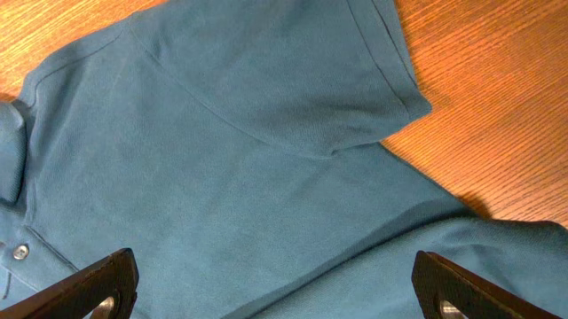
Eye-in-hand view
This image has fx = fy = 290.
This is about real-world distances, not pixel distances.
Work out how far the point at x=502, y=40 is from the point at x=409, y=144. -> Approx. 11.3 cm
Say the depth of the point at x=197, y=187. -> Approx. 24.7 cm
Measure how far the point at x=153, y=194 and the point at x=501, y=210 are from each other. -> Approx. 28.7 cm
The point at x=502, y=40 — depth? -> Approx. 23.1 cm
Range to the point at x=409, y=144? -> Approx. 23.4 cm
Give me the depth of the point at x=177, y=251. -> Approx. 24.6 cm
